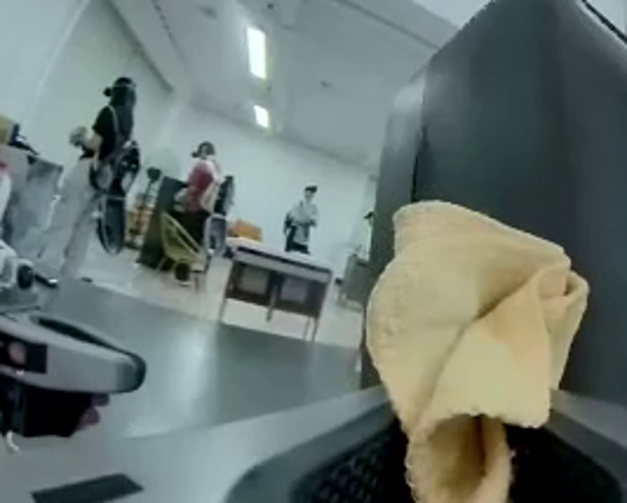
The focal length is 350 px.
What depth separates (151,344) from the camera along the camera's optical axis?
156.7cm

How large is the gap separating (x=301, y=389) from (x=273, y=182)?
587.6cm

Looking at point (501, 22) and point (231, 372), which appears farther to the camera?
point (231, 372)

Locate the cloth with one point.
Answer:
(456, 412)

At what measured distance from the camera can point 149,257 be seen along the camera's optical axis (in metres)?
4.60

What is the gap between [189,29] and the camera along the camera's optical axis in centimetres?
443.5

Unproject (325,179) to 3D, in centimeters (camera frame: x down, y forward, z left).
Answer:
(-138.6, 708.2, -19.2)

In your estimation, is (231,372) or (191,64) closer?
(231,372)

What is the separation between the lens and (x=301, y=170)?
23.156ft

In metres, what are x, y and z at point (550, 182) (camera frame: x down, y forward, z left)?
(-0.024, 0.107, -0.084)

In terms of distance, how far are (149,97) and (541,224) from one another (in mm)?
6950

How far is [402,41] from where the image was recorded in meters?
2.92

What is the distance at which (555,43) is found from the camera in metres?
0.10

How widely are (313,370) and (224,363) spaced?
0.43 meters

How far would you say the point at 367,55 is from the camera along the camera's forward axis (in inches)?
135.88

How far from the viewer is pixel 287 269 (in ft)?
7.10

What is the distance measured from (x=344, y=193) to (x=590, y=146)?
7.13m
